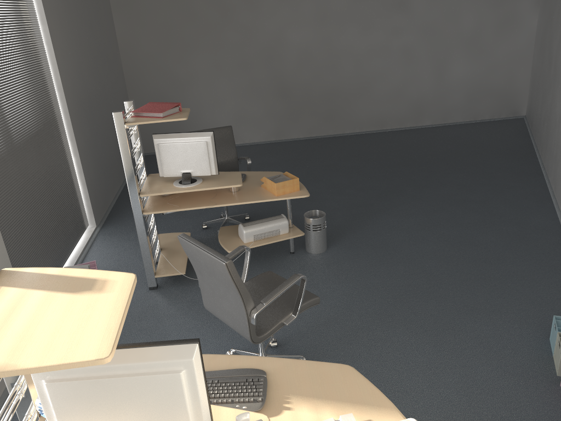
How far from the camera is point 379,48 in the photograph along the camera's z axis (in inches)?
321

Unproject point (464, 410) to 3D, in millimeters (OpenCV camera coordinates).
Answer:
(1058, 1149, 2796)

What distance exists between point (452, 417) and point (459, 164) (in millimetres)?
4659

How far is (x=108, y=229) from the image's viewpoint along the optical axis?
18.2ft

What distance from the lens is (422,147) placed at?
300 inches

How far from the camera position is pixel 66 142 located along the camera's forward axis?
5064 millimetres

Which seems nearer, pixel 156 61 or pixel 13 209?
pixel 13 209

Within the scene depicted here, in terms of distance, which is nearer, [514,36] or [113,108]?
[113,108]

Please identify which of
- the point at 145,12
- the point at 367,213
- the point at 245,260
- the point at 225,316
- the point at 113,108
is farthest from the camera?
the point at 145,12

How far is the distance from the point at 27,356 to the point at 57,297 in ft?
0.86

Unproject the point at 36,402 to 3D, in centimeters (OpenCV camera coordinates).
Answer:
(-86, 67, 171)

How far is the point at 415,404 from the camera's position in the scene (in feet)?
9.40

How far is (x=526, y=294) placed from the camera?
3800mm

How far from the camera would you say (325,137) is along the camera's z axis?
8588 millimetres

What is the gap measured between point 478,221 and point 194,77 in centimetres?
511

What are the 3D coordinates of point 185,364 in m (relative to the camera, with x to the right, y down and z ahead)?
(-0.28, 0.46, 1.45)

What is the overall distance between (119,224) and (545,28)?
6658mm

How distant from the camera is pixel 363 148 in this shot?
25.6 ft

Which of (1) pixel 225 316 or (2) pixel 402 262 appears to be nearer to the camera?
(1) pixel 225 316

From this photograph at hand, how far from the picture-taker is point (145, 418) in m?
1.50

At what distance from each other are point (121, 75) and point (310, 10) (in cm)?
319

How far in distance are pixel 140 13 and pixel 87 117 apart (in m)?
2.73

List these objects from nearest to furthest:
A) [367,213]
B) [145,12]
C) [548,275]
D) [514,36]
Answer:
1. [548,275]
2. [367,213]
3. [145,12]
4. [514,36]
